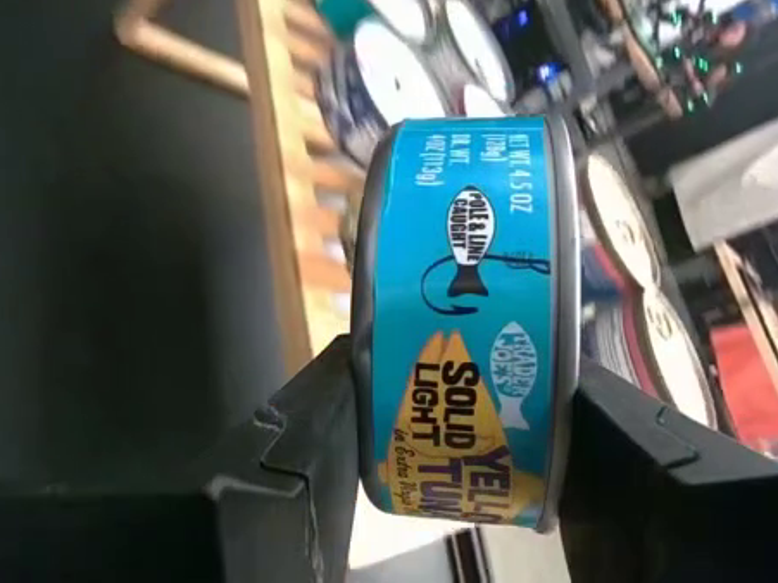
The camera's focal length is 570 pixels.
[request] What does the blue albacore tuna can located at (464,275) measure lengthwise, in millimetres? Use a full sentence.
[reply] The true length of the blue albacore tuna can located at (464,275), not its pixel size, is 69 mm.
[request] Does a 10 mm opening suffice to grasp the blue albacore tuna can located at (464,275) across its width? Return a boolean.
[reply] false
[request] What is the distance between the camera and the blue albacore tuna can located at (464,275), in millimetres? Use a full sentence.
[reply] The blue albacore tuna can located at (464,275) sits 85 mm from the camera.
